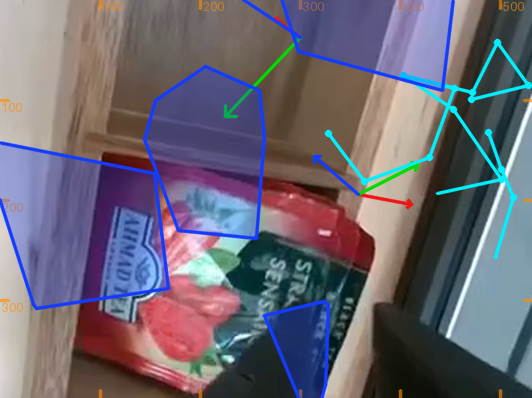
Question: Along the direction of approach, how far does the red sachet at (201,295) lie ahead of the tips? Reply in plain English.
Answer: 27 millimeters forward.

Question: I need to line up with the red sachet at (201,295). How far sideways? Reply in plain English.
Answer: Best guess: 35 millimeters left.

